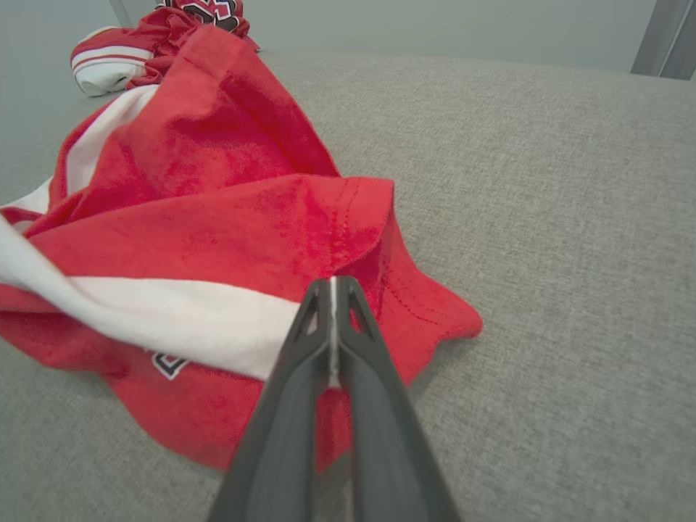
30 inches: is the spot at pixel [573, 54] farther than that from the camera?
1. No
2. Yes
1.
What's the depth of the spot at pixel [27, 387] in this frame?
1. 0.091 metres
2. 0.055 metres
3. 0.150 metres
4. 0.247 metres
3.
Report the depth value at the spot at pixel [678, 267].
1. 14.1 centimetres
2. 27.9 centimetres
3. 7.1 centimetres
1.
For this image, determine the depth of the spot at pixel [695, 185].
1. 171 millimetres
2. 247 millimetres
1.
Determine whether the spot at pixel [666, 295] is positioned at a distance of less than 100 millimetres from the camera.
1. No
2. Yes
1.
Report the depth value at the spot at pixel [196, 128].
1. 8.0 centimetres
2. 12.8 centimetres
2.
